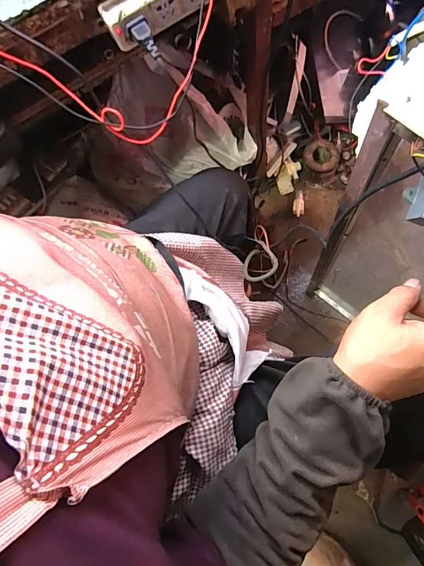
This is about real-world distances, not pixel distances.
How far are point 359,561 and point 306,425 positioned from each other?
37.16 inches

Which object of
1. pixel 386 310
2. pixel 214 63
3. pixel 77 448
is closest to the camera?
pixel 77 448

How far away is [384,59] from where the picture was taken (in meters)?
0.326

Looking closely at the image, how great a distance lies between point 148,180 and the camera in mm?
1010

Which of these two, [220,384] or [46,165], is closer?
[220,384]

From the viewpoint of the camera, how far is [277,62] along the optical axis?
0.982 metres

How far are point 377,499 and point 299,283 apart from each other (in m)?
0.642

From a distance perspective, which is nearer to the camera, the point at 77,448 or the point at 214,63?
the point at 77,448

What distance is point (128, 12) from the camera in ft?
1.499

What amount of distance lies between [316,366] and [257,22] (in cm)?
59.2

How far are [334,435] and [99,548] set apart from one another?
0.623 feet

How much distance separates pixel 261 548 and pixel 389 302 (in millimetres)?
233

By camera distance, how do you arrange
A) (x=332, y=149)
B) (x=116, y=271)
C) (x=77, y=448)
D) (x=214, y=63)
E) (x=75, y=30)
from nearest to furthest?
(x=77, y=448) → (x=116, y=271) → (x=75, y=30) → (x=214, y=63) → (x=332, y=149)

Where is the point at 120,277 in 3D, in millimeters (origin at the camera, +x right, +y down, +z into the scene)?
(-75, -4, 354)

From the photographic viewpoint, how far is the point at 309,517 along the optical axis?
0.303 m

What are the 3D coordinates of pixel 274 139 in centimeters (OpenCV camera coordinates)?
(22.2, -45.6, 114.2)

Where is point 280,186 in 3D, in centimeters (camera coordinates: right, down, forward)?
(24.4, -31.0, 115.4)

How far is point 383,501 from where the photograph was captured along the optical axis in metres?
0.927

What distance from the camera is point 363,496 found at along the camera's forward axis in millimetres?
950

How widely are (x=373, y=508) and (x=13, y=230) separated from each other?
1100 millimetres

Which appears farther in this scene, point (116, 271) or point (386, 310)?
point (116, 271)

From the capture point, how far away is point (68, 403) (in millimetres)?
203

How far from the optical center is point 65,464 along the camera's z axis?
18.5 cm
